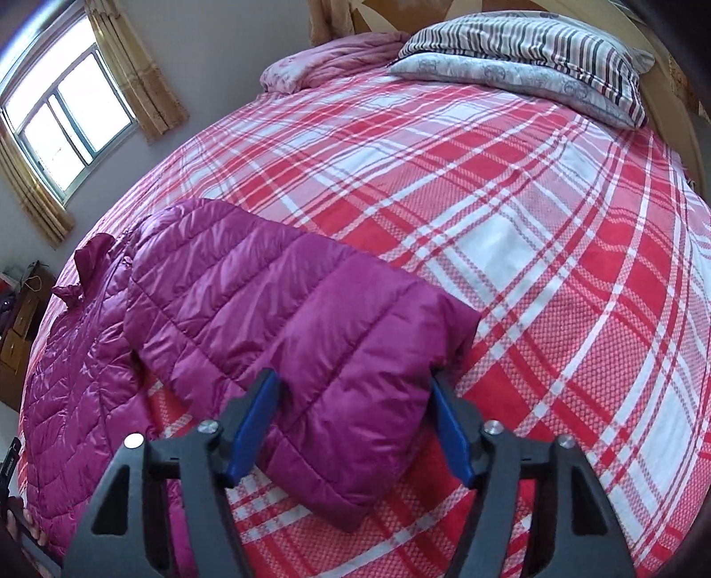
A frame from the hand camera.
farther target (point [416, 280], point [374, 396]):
point [416, 280]
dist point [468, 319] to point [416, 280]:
3 cm
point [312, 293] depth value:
13 cm
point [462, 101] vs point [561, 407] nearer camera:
point [561, 407]
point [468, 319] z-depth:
11 cm
